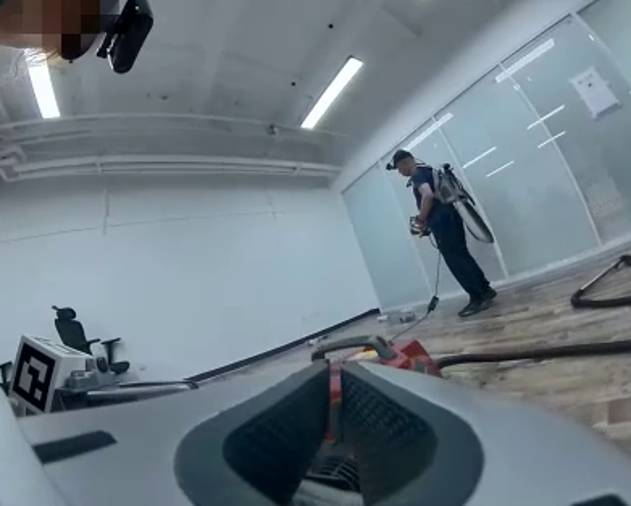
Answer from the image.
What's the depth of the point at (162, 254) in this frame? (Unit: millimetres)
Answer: The depth is 3027 millimetres.
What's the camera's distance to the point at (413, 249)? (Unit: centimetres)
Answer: It's 356.6 centimetres away.
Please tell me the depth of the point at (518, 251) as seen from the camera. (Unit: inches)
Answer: 91.8 inches from the camera.
